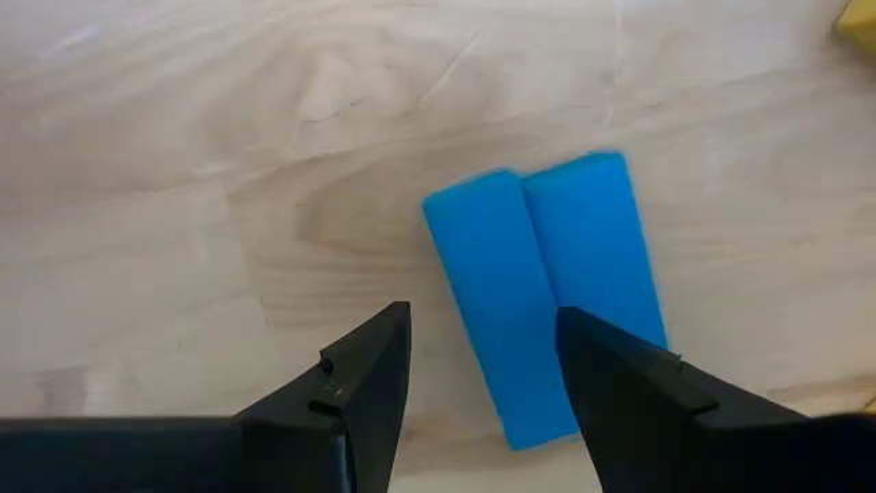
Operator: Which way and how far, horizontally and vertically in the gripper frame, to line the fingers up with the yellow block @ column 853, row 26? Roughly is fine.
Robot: Aligning the claw with the yellow block @ column 853, row 26 in the gripper frame takes 9 centimeters right and 7 centimeters up.
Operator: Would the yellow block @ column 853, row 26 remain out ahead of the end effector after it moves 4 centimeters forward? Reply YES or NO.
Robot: NO
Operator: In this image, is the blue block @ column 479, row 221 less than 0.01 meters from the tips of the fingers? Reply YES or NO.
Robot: NO
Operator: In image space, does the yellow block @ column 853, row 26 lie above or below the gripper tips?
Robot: In the photo, the yellow block @ column 853, row 26 is above the gripper tips.
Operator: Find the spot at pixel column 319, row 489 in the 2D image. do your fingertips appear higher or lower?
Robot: In the 2D image, the fingertips appear higher than the spot at pixel column 319, row 489.
